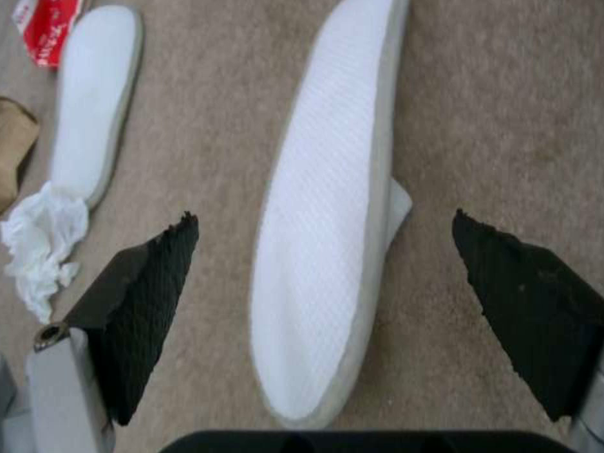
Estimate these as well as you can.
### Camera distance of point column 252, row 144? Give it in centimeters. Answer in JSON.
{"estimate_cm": 28.6}

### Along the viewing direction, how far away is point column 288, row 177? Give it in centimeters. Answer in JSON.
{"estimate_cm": 21.0}

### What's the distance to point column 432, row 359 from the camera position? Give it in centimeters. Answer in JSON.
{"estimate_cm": 17.5}

